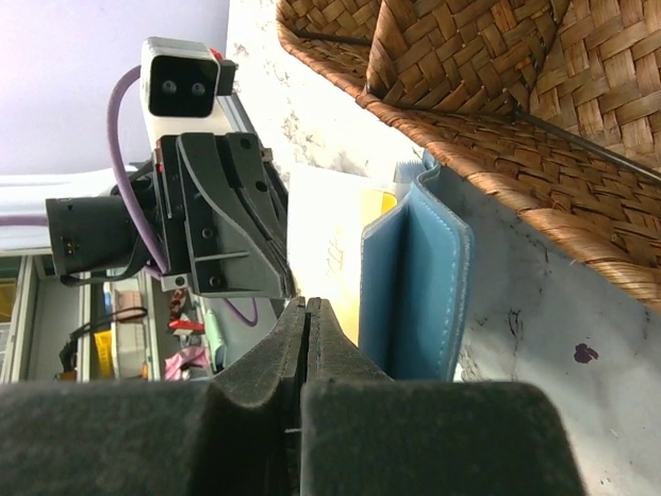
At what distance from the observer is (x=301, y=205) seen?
0.639ft

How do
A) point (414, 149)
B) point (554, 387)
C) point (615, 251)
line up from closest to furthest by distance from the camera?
point (615, 251) < point (554, 387) < point (414, 149)

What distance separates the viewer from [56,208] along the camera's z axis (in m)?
0.287

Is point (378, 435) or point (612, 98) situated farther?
point (612, 98)

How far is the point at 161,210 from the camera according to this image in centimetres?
26.1

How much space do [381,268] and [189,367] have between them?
2.291 m

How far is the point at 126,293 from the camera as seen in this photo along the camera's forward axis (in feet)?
7.948

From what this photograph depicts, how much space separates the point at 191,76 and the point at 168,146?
4.6 centimetres

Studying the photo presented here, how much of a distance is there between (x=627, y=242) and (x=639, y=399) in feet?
0.310

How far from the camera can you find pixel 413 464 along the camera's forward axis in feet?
0.096

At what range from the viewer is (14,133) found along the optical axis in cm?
66.0

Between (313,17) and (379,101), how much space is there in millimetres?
109

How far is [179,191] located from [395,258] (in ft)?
0.543

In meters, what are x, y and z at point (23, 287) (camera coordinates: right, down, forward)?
(-1.744, 0.227, 2.339)

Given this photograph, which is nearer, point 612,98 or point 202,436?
point 202,436

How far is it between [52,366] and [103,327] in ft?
1.019

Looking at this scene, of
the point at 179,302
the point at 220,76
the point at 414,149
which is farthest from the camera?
the point at 179,302

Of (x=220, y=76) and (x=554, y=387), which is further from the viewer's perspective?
(x=220, y=76)

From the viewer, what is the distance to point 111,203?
302 mm

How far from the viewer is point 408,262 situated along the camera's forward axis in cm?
14.1

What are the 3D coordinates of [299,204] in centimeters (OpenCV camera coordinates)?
(-1.5, -2.0, 19.6)

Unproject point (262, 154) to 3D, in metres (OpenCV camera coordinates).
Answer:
(-0.048, -0.065, 0.293)

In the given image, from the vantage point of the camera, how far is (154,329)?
2.317 metres
